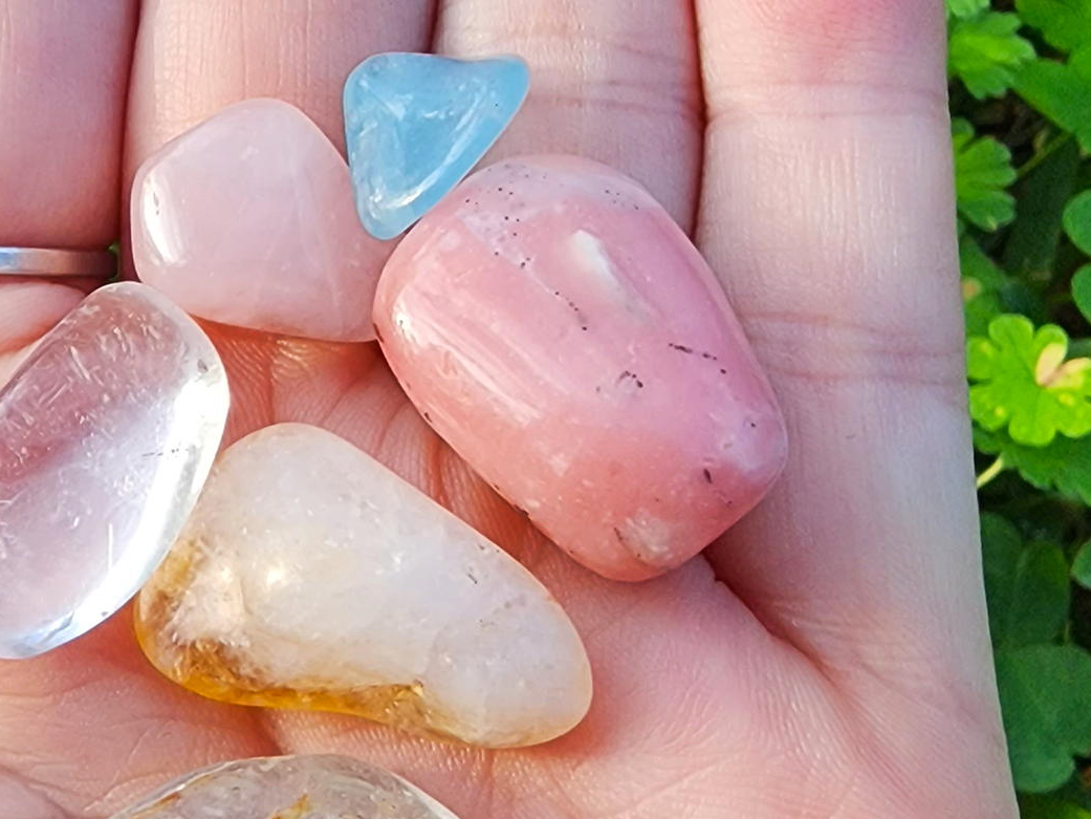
In camera coordinates, the blue tumbled stone at (421, 128) has a depth of 200 mm.
The 3D distance between the pink opal tumbled stone at (583, 361) and the golden citrine tumbled stone at (354, 600) comes to 21 mm.
The depth at the golden citrine tumbled stone at (354, 600) is 186 mm.
The camera sees the pink opal tumbled stone at (583, 361) at a depth of 188 mm.
Relative to the camera, the white rose quartz stone at (256, 227) sits at a depth of 196 mm.
The point at (773, 303) is at a depth of 194 mm.
The depth of the point at (518, 288) is 189 mm.
Along the camera's viewing axis, the point at (567, 21) is 206 mm out.
